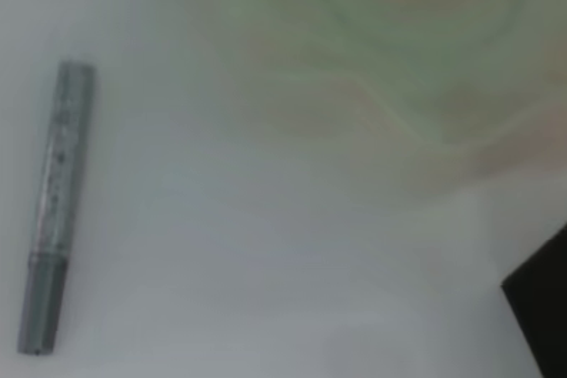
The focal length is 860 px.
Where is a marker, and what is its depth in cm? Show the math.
Position in the image: (66, 147)
Edge pixels: (35, 354), (78, 63)
Span in the image = √((78 − 35)² + (354 − 63)²) = 294 px
Physical span ≈ 10.9 cm
Distance = focal length × physical span / span in the image = 860 × 10.9 / 294 = 31.9 cm
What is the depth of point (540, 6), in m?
0.366
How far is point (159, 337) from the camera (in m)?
0.297
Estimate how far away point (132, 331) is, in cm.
29.7
